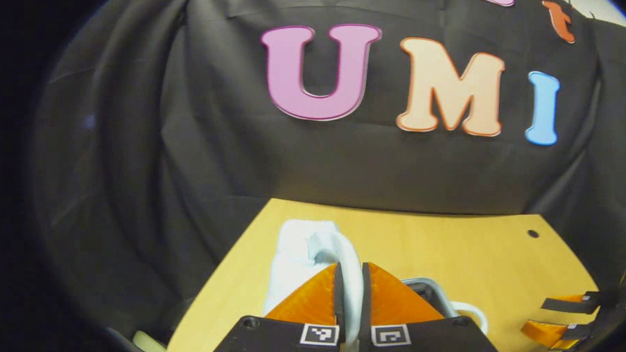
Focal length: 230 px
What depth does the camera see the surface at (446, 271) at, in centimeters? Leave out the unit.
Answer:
43.3
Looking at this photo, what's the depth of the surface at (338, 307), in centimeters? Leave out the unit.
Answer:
8.3
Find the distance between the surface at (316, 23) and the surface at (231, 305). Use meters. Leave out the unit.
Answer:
0.783
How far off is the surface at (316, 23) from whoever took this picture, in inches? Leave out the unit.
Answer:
17.8
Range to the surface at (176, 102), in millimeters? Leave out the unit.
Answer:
620
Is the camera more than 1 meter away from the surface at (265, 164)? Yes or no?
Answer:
no
